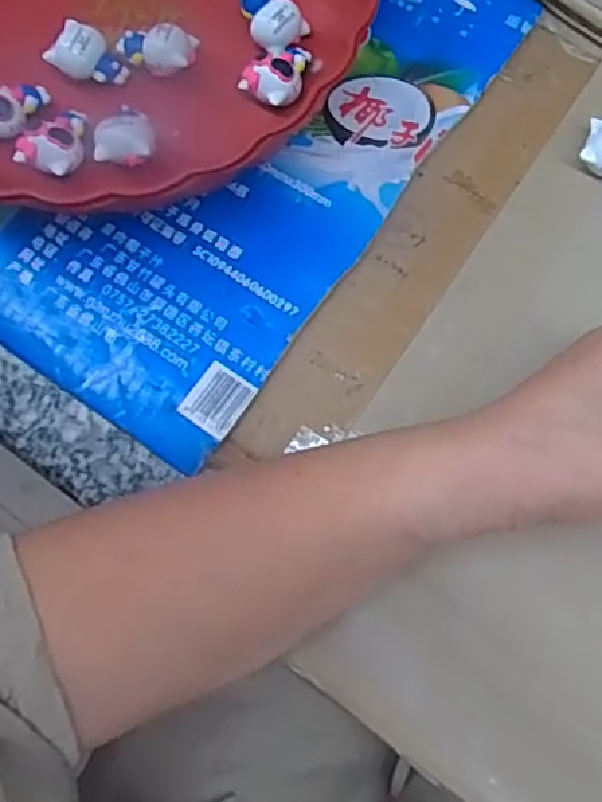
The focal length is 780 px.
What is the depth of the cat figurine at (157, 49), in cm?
37.5
